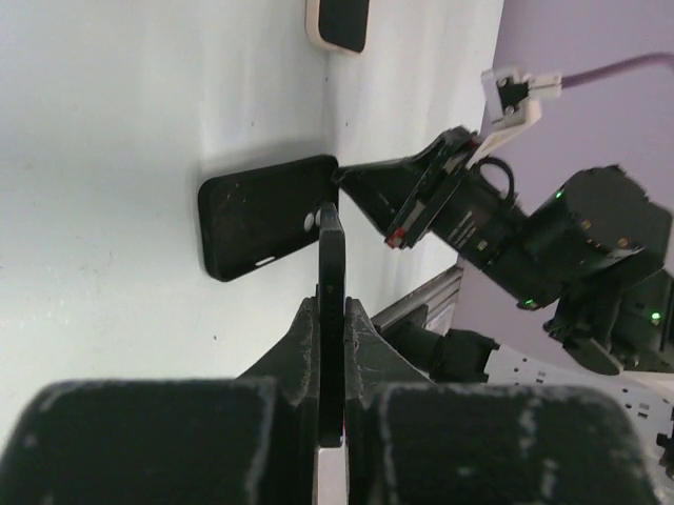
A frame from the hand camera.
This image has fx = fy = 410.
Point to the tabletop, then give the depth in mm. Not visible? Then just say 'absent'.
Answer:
(105, 158), 215 millimetres
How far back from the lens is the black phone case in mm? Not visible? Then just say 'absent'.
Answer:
315
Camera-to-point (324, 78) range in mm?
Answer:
353
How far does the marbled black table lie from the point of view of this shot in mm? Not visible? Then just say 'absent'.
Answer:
absent
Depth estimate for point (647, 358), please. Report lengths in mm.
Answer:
291
